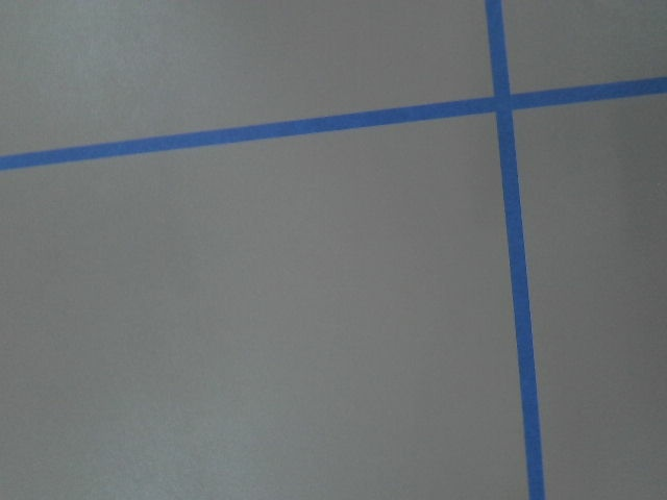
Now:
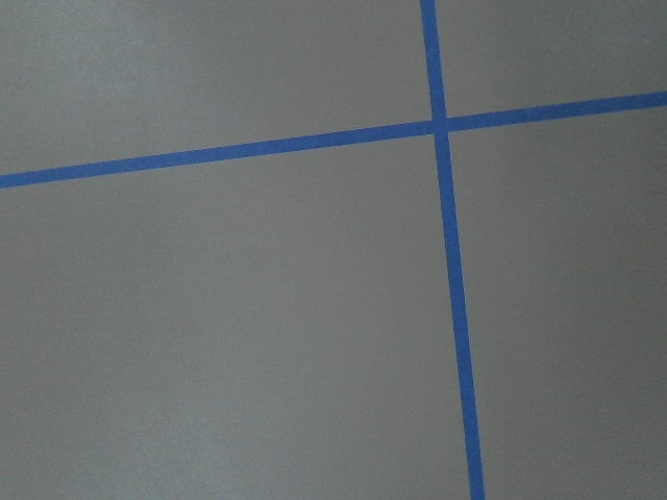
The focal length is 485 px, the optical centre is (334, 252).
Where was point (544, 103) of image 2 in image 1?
[621, 78]
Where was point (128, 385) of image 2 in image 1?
[149, 391]
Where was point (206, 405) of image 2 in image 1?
[236, 413]
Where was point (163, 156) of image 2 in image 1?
[189, 136]
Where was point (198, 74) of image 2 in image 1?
[230, 43]
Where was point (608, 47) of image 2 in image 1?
out of view
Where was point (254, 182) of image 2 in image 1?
[292, 165]
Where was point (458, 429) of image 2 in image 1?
[518, 443]
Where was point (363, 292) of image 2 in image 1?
[413, 289]
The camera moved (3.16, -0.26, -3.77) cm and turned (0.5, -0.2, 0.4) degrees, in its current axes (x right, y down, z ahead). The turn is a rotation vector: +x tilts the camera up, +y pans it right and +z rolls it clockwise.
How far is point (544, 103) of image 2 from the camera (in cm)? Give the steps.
Match in image 1: (621, 78)
Lens distortion: small
With the camera's turn undone = (621, 78) rotated by (-0.5, 0.2, -0.4) degrees = (621, 80)
Disparity in x = 621 - 544 = 77 px
Pixels from centre = 621 - 334 = 287 px
Depth = (focal length * move right - pixels from centre * move ahead) / disparity = (485 * 3.16 - 287 * (-3.77)) / 77 = (1532.6 - (-1081.99)) / 77 = 2614.59 / 77 = 34.0 cm
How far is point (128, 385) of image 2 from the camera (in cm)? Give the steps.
Match in image 1: (149, 391)
Lens distortion: small
With the camera's turn undone = (149, 391) rotated by (-0.5, 0.2, -0.4) degrees = (151, 397)
Disparity in x = 151 - 128 = 23 px
Pixels from centre = 151 - 334 = -183 px
Depth = (focal length * move right - pixels from centre * move ahead) / disparity = (485 * 3.16 - (-183) * (-3.77)) / 23 = (1532.6 - 689.91) / 23 = 842.69 / 23 = 36.6 cm
